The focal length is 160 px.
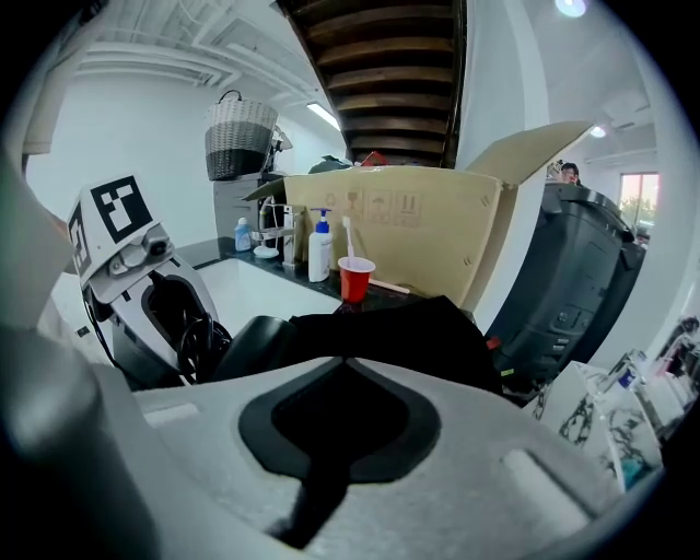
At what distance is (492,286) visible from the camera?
46.3 centimetres

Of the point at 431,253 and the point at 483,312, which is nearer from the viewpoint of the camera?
the point at 431,253

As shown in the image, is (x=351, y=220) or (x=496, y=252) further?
(x=496, y=252)

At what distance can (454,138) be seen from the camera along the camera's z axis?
1304mm

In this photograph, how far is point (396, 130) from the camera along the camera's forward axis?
139.0cm

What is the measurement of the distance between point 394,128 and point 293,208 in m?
1.789

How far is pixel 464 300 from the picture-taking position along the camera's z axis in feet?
1.132

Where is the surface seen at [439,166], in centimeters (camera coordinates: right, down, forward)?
(111.9, -132.6, 163.0)

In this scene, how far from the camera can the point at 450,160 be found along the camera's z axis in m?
1.508

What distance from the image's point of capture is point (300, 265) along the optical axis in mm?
475

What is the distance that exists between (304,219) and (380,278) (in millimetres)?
261

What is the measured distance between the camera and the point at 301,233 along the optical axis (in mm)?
447

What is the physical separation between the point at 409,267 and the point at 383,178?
0.652 ft

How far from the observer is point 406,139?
149.7 cm

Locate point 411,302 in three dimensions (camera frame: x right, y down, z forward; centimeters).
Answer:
(15.0, 6.0, 36.3)

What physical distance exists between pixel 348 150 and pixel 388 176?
86.55 inches

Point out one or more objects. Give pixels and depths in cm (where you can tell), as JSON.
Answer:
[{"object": "bag", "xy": [405, 329], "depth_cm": 27.3}, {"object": "dark bin", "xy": [568, 284]}]

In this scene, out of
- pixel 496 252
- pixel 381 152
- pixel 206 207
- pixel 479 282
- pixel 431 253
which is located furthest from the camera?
pixel 381 152
